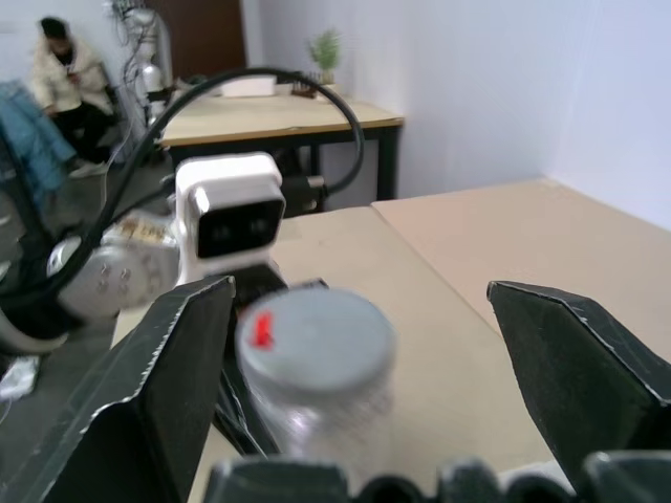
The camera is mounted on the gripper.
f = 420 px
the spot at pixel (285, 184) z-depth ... 217 mm.
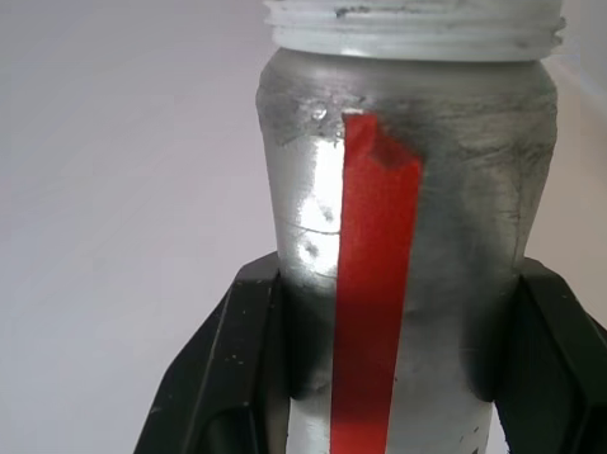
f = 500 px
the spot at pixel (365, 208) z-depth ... 64 mm.
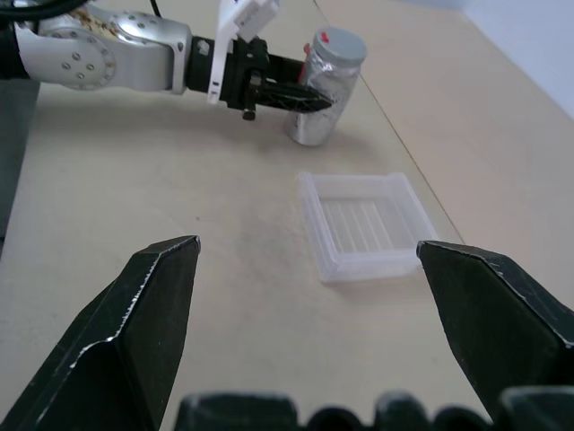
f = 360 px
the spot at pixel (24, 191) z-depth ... 272 mm.
